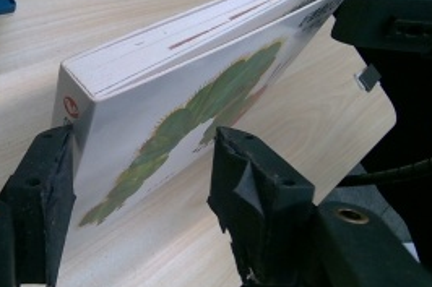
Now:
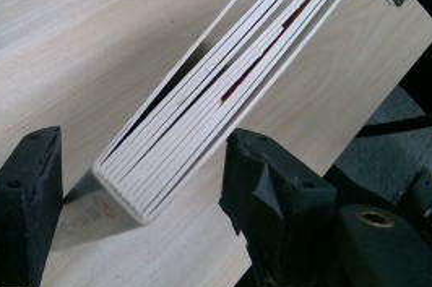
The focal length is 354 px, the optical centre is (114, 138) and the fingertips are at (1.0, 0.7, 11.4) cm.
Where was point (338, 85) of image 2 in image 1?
[315, 149]
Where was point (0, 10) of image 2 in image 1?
[30, 32]
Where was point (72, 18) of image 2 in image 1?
[92, 50]
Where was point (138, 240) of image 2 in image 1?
[126, 265]
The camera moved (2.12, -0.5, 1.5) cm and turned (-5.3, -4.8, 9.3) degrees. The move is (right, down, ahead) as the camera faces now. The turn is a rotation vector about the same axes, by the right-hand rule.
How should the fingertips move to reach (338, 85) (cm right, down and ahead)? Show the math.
In image 1: (315, 149)
Lens distortion: small, but the shift is too small to rely on once the turn is undone
Estimated depth ≈ 28.8 cm
Right of the camera ≈ 18.4 cm
Down from the camera ≈ -4.4 cm
From the fingertips = (right, down, depth) - fingertips = (18.4, -4.4, 28.8) - (1.0, 0.7, 11.4) = (17.4, -5.1, 17.4) cm
Would the fingertips close on that exact spot? no
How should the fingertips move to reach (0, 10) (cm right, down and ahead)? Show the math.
In image 1: (30, 32)
Lens distortion: small
Without the rotation = (30, 32) rotated by (5.3, 4.8, -9.3) degrees = (40, 11)
Shift in x = 40 - 0 = 40 px
Pixels from centre = 40 - 114 = -74 px
Depth = (focal length × move right - pixels from centre × move ahead) / shift = (354 × 2.12 - (-74) × 1.5) / 40 = (750.48 - (-111)) / 40 = 861.48 / 40 = 21.5 cm
Right of the camera = (x - centre x) × depth / focal length = (0 - 114) × 21.5 / 354 = -6.9 cm
Down from the camera = (y - centre y) × depth / focal length = (10 - 138) × 21.5 / 354 = -7.8 cm
From the fingertips = (right, down, depth) - fingertips = (-6.9, -7.8, 21.5) - (1.0, 0.7, 11.4) = (-7.9, -8.5, 10.1) cm
Would the fingertips close on that exact spot? no
